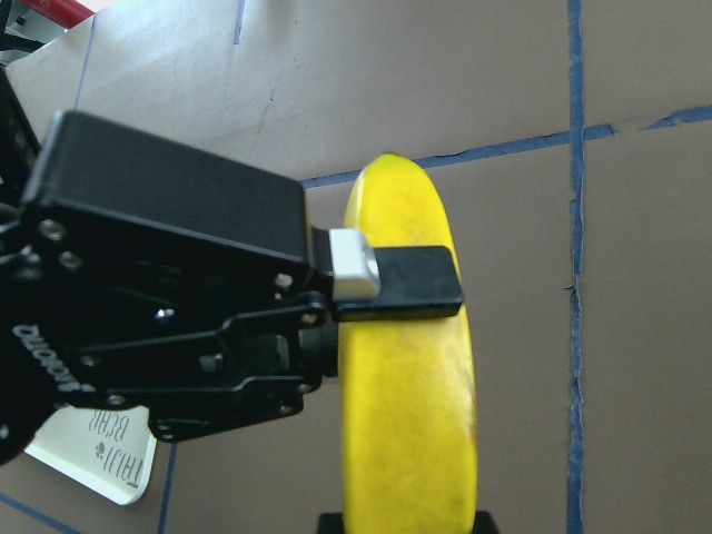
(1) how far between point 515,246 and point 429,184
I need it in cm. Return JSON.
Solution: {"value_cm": 23.4}
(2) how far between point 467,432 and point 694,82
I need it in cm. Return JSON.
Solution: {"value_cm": 32.5}
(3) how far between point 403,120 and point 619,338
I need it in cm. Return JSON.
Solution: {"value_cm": 25.6}
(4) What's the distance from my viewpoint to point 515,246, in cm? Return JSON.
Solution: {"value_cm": 37.7}
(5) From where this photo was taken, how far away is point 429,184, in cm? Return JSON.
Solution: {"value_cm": 16.3}
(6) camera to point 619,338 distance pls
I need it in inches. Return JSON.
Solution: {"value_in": 12.8}
